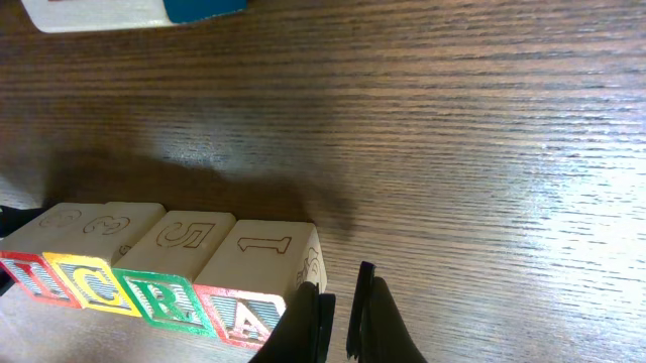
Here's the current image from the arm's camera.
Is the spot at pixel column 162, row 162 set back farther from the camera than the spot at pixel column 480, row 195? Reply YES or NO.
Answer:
YES
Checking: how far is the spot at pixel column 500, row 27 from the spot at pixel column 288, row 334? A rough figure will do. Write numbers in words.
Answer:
seventy-seven millimetres
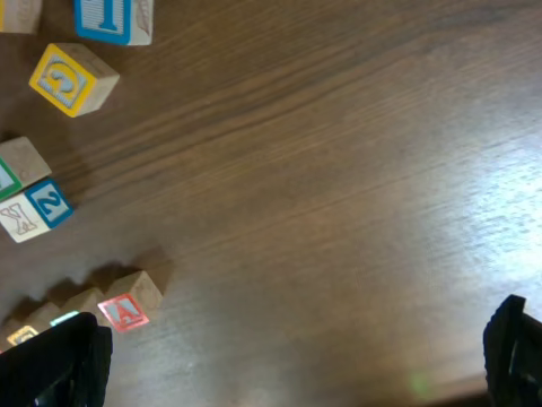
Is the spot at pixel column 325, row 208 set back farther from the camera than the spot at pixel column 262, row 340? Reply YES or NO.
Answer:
NO
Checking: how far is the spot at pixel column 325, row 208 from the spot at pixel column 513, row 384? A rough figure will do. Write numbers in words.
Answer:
one hundred eighty-nine millimetres
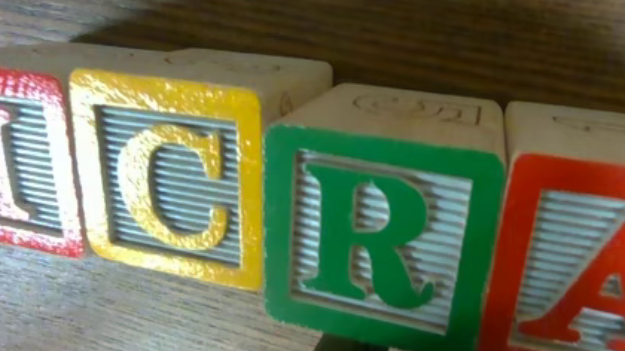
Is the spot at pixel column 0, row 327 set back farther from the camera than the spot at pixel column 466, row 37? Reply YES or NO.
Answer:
YES
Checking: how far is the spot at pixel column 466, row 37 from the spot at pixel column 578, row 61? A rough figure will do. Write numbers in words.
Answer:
nineteen millimetres
